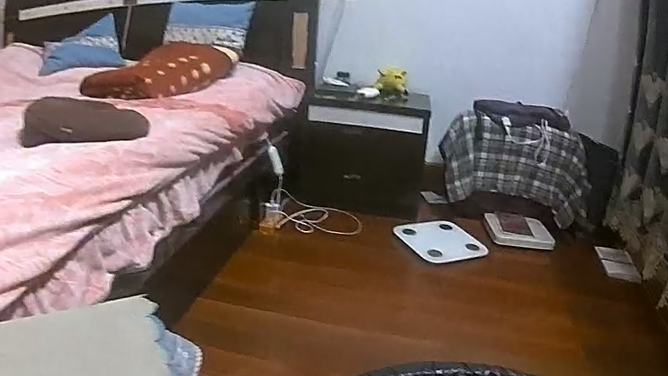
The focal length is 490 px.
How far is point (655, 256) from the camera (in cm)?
131.7
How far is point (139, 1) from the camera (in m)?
2.144
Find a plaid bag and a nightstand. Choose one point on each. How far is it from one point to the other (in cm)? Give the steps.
Plaid bag: pixel (539, 162), depth ≈ 171.6 cm
Nightstand: pixel (359, 155), depth ≈ 184.1 cm
Offset across the image ≈ 74.4 cm
Depth offset = 184.1 − 171.6 = 12.5 cm
Straight-line distance = √(offset across the image² + depth offset²) = √(74.4² + 12.5²) = 75.4 cm
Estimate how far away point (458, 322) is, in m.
1.310
